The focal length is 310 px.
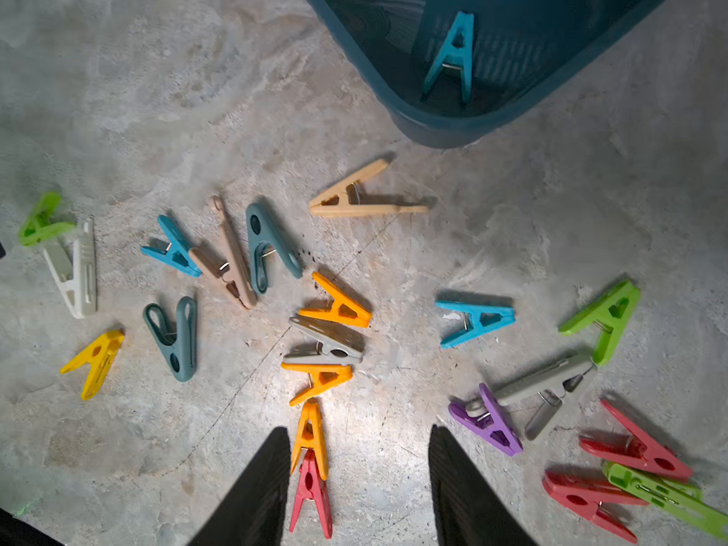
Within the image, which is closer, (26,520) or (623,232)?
(623,232)

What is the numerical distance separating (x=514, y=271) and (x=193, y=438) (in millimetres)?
260

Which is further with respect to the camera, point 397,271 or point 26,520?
point 26,520

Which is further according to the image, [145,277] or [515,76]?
[145,277]

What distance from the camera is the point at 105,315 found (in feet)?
0.76

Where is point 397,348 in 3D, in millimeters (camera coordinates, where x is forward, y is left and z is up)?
(213, -23, -48)

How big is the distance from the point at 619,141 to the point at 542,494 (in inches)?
8.47

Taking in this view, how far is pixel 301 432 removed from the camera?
215 mm

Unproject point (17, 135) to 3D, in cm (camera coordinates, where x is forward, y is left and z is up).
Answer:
(23.0, 27.6, 10.2)

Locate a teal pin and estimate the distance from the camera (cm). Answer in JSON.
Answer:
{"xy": [452, 57], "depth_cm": 19.5}

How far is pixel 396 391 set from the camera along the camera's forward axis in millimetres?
215

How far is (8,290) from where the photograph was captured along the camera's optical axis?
23.8 centimetres

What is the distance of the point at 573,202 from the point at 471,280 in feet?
0.25

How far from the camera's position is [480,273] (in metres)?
0.21

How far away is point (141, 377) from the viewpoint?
0.762ft

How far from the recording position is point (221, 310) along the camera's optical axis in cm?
22.3

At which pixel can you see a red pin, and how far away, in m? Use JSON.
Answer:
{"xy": [311, 495], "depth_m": 0.214}

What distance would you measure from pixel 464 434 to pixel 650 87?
0.23m

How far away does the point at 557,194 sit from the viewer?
19.9 cm

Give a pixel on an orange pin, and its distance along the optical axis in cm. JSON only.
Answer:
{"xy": [310, 439], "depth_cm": 21.7}
